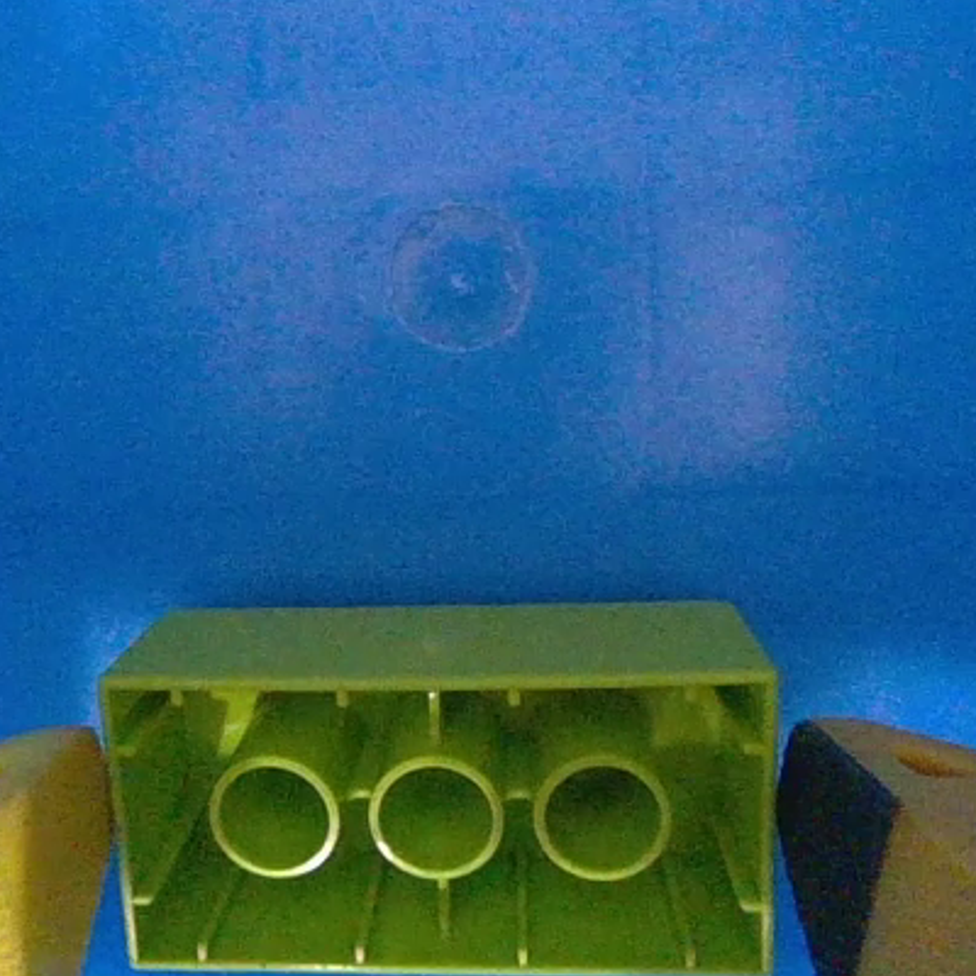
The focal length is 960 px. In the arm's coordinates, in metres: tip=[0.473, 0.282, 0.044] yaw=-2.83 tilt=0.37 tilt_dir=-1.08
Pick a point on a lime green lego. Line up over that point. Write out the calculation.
Lime green lego: pixel (525, 789)
Going straight down, the gripper lands at: (445, 777)
Offset right in the picture: about 0.008 m
Offset up in the picture: about -0.002 m
Picture right, in the arm's axes = (cos(yaw), sin(yaw)) = (cos(-2.83), sin(-2.83)) = (-0.952, -0.307)
Picture up, in the arm's axes = (-sin(yaw), cos(yaw)) = (0.307, -0.952)
Move = offset right * picture right + offset up * picture up = 0.008 * (-0.952, -0.307) + (-0.002) * (0.307, -0.952) = (-0.008, -0.001) m
Goal = tip + move = (0.473, 0.282) + (-0.008, -0.001) = (0.465, 0.281) m
Distance to move = sqrt((-0.008)^2 + (-0.001)^2) = 0.008 m
Lined up before moving (within 0.02 m)? 0.008 < 0.02, so yes
